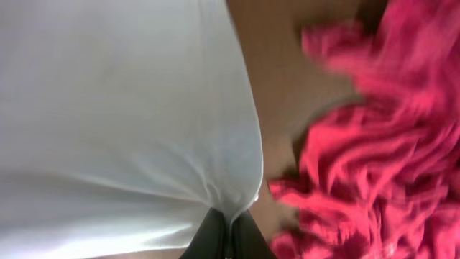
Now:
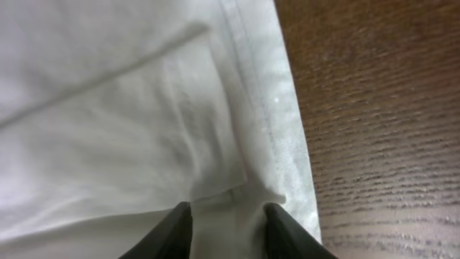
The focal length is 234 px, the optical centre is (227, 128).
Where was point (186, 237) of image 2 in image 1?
on the gripper
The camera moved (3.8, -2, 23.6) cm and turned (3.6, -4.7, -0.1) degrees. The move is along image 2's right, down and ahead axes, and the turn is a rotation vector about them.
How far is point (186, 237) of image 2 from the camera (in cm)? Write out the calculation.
In image 1: it moves with the camera, so can't triangulate
Depth by eye ≈ 8.6 cm
